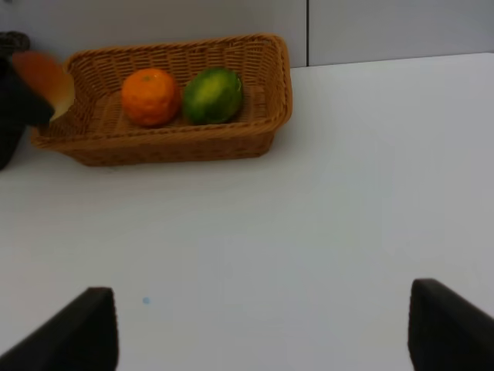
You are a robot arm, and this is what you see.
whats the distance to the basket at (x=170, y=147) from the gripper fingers 41.2 cm
